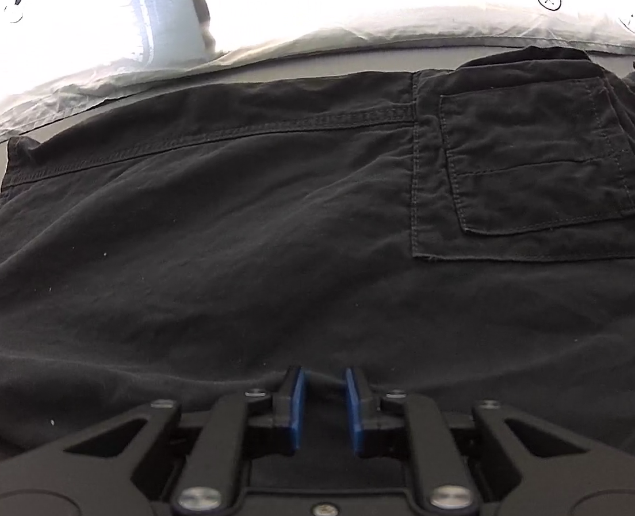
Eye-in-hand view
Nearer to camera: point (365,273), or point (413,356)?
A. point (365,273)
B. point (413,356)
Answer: B.
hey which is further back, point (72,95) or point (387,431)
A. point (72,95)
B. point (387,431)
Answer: A.
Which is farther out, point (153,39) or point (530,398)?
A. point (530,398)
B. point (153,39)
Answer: B.
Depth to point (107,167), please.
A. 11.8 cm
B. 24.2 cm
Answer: B.
